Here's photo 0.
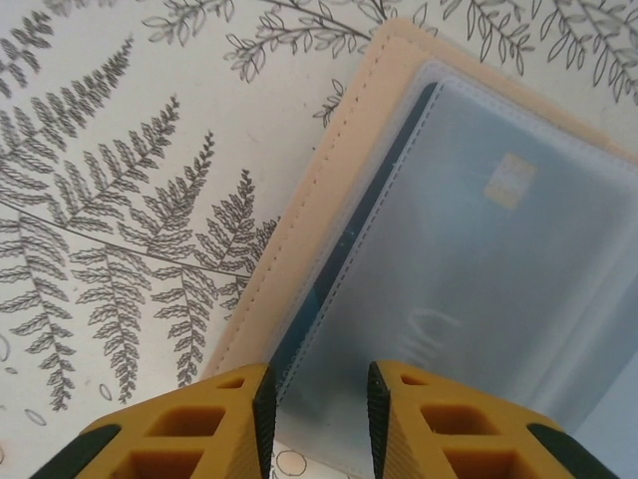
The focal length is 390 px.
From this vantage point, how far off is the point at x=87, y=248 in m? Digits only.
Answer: 0.105
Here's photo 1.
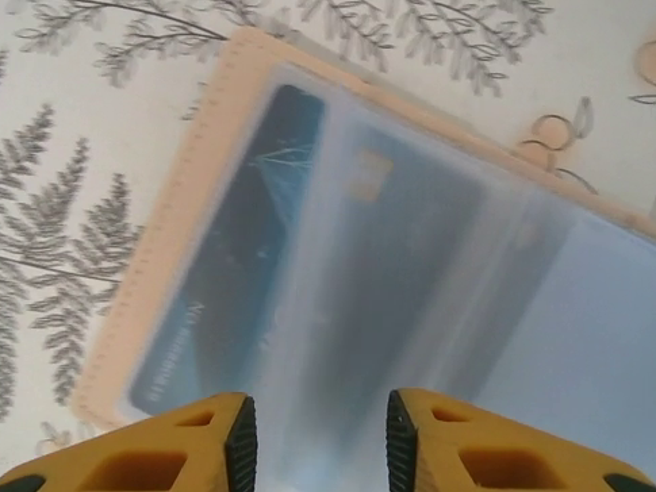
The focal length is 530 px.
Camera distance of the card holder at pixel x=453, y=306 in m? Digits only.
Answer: 0.130
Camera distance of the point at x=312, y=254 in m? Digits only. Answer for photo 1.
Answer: 0.131
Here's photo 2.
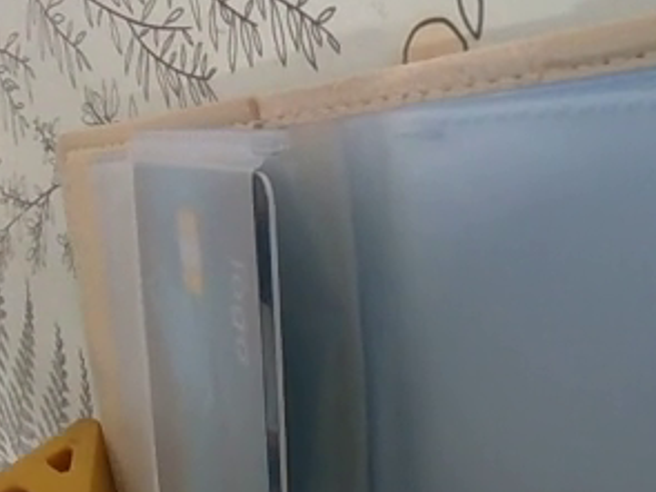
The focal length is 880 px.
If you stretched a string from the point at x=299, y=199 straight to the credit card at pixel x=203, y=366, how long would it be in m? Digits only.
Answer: 0.028
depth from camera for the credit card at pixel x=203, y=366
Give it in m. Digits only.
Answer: 0.121
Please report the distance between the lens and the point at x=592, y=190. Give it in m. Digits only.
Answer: 0.080
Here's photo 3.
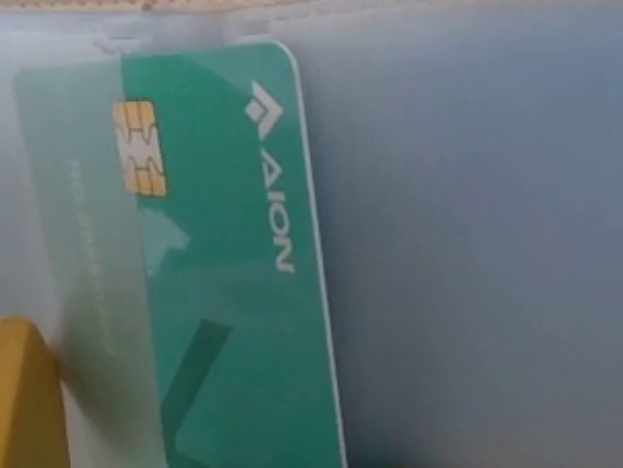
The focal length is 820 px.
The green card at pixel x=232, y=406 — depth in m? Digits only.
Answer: 0.103
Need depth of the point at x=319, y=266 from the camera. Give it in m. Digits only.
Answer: 0.089
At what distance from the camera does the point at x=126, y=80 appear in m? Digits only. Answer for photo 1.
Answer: 0.130
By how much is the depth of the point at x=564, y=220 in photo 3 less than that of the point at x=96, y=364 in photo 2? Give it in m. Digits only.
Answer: 0.081
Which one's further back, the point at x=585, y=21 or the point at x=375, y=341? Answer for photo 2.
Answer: point at x=375, y=341
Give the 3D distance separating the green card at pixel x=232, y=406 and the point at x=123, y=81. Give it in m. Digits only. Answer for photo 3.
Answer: 0.043
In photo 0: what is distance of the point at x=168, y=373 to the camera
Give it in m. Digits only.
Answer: 0.108
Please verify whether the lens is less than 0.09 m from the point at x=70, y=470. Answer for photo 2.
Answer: nope
